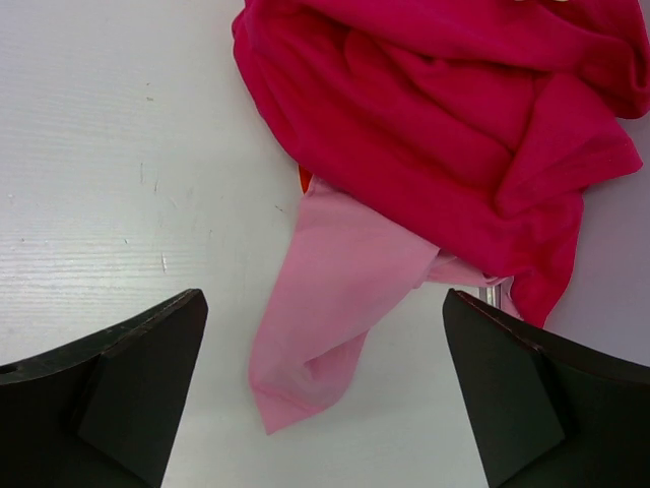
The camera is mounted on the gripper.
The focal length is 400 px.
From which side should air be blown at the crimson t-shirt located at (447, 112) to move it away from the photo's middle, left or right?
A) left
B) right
A
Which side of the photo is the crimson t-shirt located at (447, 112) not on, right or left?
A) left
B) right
A
